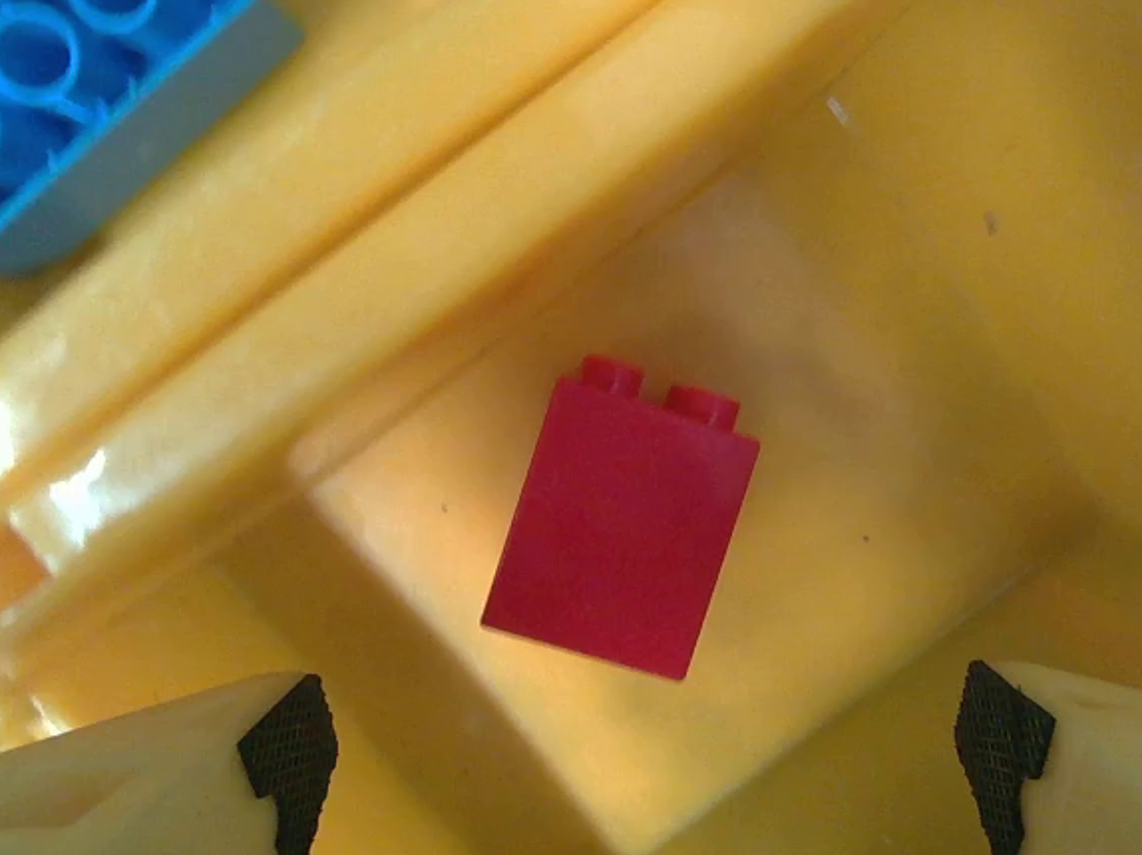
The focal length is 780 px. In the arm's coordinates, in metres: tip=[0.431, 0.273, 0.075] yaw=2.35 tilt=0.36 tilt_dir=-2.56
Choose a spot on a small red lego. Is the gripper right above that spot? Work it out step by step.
Small red lego: at (637, 484)
Going straight down, the gripper lands at: (633, 637)
Offset right in the image ≈ 0.001 m
Offset up in the image ≈ 0.023 m
Image right, in the arm's axes = (cos(yaw), sin(yaw)) = (cos(2.35), sin(2.35)) = (-0.703, 0.711)
Image up, in the arm's axes = (-sin(yaw), cos(yaw)) = (-0.711, -0.703)
Move = offset right * image right + offset up * image up = 0.001 * (-0.703, 0.711) + 0.023 * (-0.711, -0.703) = (-0.017, -0.015) m
New position = tip + move = (0.431, 0.273) + (-0.017, -0.015) = (0.414, 0.258) m
Length of the move = sqrt((-0.017)^2 + (-0.015)^2) = 0.023 m
Lined up (within 0.02 m)? 0.023 >= 0.02, so no
